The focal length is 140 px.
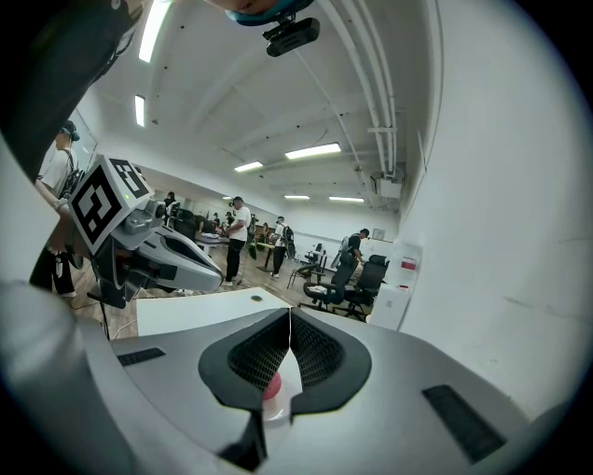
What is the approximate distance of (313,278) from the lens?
10.325ft

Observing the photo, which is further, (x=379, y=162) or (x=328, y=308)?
(x=379, y=162)

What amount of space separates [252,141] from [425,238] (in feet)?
14.353

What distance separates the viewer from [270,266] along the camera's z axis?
13.492ft

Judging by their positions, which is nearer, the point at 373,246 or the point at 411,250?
the point at 411,250

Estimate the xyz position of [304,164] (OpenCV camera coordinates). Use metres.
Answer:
(0.233, -2.131, 3.846)

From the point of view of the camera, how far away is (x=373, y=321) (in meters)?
1.179

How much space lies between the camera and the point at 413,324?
0.726 meters

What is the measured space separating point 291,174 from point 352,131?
250.9cm

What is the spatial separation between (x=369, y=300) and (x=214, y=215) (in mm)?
5340

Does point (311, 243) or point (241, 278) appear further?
point (311, 243)

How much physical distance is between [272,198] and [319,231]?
228.4 cm

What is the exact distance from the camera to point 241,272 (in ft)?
10.486

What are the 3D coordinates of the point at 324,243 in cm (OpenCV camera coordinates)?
(95.6, 19.6, 483.8)

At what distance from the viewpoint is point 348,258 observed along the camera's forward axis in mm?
2059

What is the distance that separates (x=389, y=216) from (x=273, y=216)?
4.199 m

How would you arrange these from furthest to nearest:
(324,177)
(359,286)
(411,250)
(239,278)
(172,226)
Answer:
(324,177)
(239,278)
(359,286)
(172,226)
(411,250)

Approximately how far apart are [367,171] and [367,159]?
504 millimetres

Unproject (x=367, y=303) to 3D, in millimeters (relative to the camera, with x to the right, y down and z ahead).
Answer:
(1128, 1050, 1977)

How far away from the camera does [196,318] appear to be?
1.367ft

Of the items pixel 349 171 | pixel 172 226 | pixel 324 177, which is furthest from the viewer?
pixel 324 177

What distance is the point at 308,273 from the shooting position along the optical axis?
3022 mm

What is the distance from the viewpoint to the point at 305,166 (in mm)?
3914
